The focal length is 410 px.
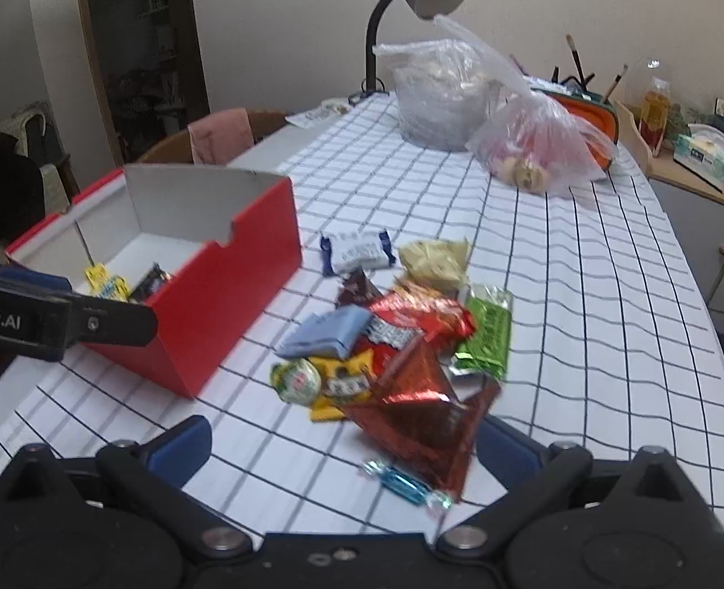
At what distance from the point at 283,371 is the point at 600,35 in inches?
42.45

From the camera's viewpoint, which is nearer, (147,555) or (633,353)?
(147,555)

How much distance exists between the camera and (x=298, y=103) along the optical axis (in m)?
1.169

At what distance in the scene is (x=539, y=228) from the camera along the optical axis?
0.520 meters

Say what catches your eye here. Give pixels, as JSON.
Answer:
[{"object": "black packet", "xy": [152, 279]}]

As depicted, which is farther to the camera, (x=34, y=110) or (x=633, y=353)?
(x=34, y=110)

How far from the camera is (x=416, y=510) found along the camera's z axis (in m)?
0.249

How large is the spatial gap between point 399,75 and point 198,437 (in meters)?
0.782

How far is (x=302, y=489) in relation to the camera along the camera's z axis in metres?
0.263

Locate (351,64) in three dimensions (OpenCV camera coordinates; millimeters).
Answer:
(-25, -656, 1041)

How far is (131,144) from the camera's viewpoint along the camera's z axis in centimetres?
299.0

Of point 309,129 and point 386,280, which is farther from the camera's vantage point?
point 309,129

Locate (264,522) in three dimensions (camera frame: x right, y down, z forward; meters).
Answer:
(-0.066, 0.153, 0.242)

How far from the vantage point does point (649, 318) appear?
38.2cm

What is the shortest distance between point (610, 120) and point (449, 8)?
0.414 meters

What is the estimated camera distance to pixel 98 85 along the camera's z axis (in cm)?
165.9

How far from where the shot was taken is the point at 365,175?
644 mm

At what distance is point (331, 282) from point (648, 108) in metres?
0.830
